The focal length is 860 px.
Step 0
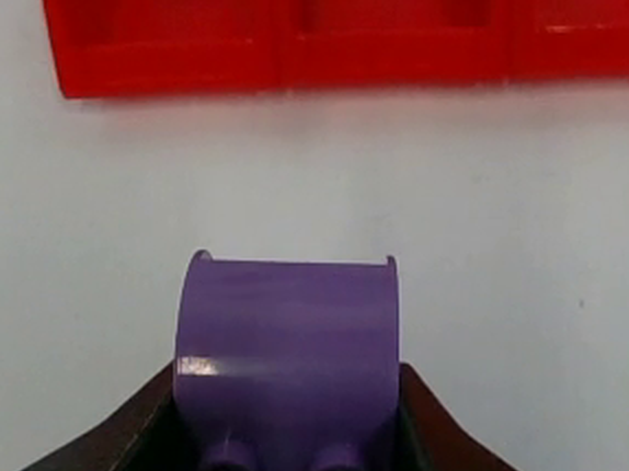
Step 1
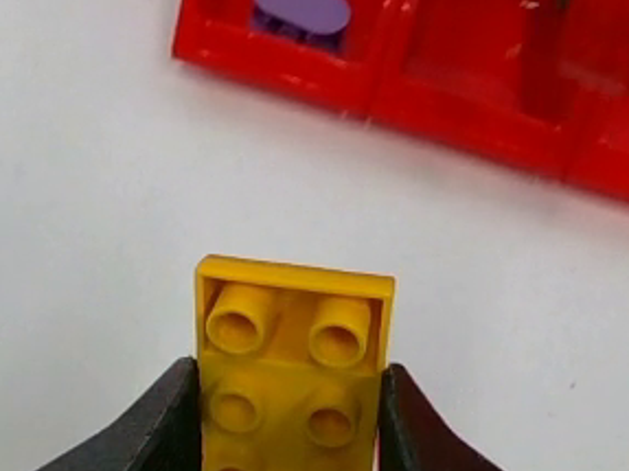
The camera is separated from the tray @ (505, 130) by 500 mm.
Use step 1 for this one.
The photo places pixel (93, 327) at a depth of 436 mm.
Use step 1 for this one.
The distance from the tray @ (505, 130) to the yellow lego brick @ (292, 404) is 387 mm.
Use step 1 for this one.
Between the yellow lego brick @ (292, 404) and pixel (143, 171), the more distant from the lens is pixel (143, 171).
